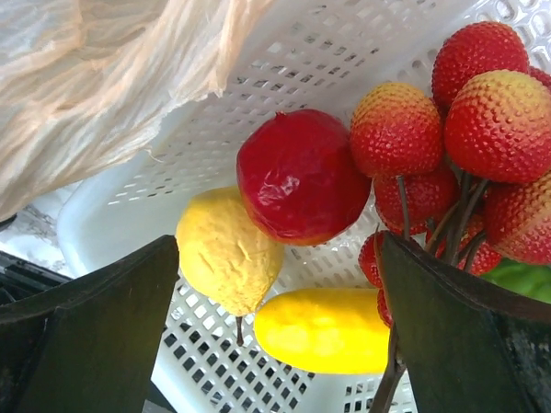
Would the red fruit at (304, 190) be too far for the gripper if its fingertips can move just 0.8 inches? Reply YES or NO.
Answer:
YES
In the wrist camera image, does the plastic bag at (104, 51) need to be moved right or left to be at the red fruit at (304, 190)?
Answer:
right
How should the gripper move sideways to line up with the lemon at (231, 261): to the left or to the right?
Answer:
left
